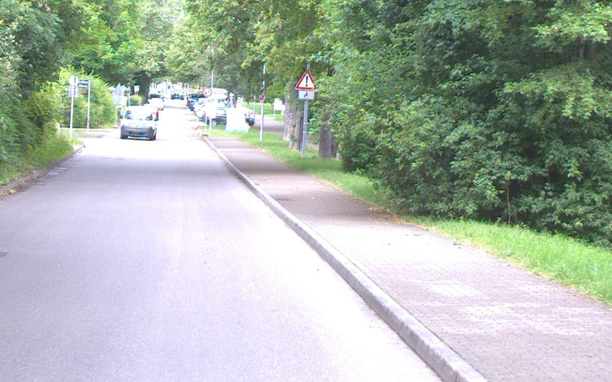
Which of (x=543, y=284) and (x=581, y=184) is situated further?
(x=581, y=184)

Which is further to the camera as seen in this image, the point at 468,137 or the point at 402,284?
the point at 468,137

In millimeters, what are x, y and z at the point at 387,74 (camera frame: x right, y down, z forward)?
(1361, -1923, 29171)

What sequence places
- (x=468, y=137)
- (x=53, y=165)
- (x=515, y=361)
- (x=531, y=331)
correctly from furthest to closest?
1. (x=53, y=165)
2. (x=468, y=137)
3. (x=531, y=331)
4. (x=515, y=361)

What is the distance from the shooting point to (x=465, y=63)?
28106 mm

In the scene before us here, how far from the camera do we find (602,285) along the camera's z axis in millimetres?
16544

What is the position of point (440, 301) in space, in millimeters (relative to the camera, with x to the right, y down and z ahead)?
(1191, 975, 15582)

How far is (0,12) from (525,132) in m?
8.82

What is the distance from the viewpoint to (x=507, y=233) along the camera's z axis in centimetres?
2363

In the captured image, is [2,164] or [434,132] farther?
[2,164]

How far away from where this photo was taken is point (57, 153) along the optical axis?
51.5 metres

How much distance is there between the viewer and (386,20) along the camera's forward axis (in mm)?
31283

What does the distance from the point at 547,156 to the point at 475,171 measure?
1.24m

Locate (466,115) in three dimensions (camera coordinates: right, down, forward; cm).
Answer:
(261, -123, 2856)

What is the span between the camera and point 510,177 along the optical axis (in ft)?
90.3

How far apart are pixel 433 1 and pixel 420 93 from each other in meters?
1.62

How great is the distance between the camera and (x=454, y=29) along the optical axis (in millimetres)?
27686

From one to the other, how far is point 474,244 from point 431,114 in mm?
5604

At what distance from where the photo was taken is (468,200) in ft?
93.3

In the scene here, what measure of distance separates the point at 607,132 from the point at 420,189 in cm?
436

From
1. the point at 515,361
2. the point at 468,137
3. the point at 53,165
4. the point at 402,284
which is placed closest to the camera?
the point at 515,361

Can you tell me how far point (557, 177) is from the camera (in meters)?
28.8

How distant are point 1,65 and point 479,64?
32.5ft
